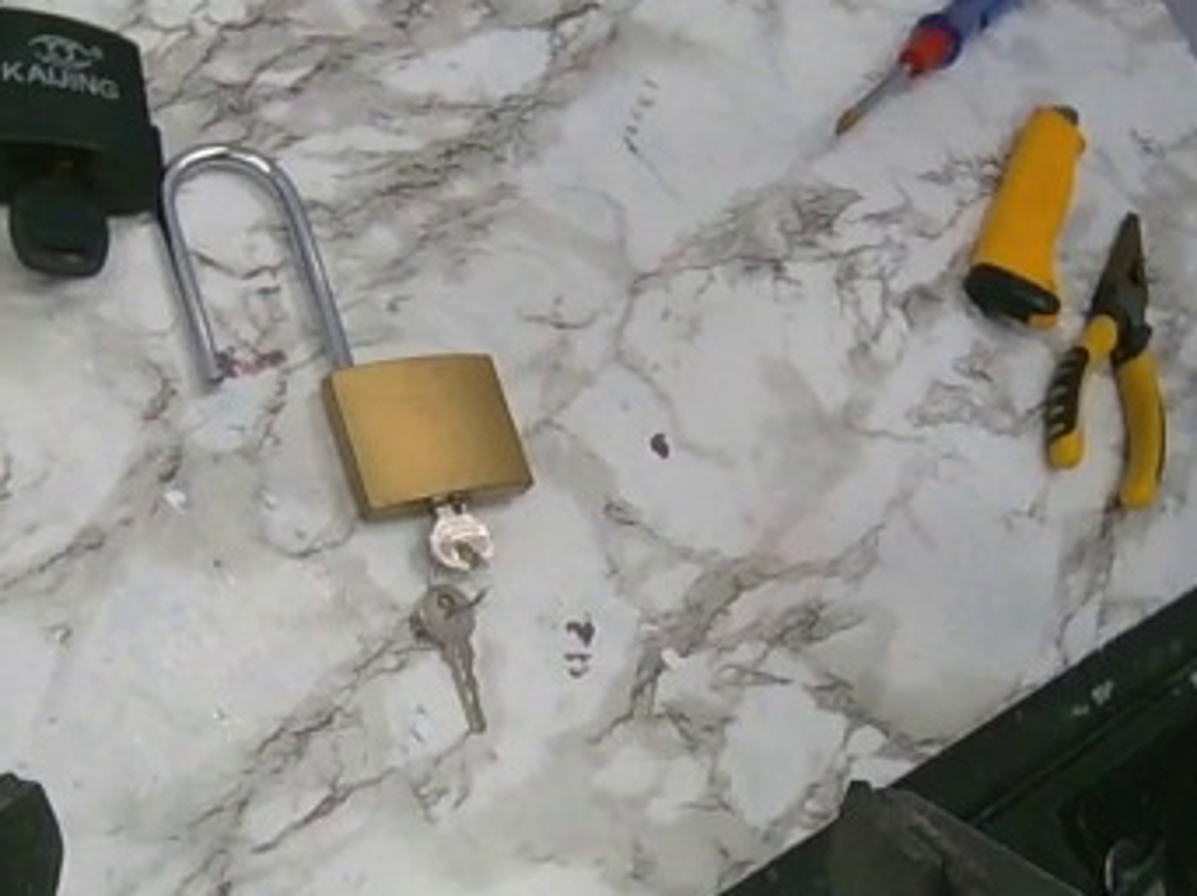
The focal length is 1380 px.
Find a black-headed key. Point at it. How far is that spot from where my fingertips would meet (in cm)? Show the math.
Where the fingertips would meet: at (442, 821), depth ≈ 14.9 cm
Black-headed key: at (64, 225), depth ≈ 37.2 cm
Ahead = object depth - fingertip depth = 37.2 - 14.9 = 22.3 cm
Right of the fingertips ≈ -11.3 cm
Down from the fingertips ≈ -13.3 cm
Distance = √(ahead² + right² + down²) = √(22.3² + (-11.3)² + (-13.3)²) = 28.3 cm
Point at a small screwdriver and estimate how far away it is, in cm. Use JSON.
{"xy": [939, 36], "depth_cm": 58.1}
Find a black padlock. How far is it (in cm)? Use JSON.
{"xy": [47, 103], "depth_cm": 37.1}
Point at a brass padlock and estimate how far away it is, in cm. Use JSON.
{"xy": [428, 428], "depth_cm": 41.4}
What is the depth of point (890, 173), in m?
0.570
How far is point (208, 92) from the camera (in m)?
0.429
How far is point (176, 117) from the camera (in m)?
0.422
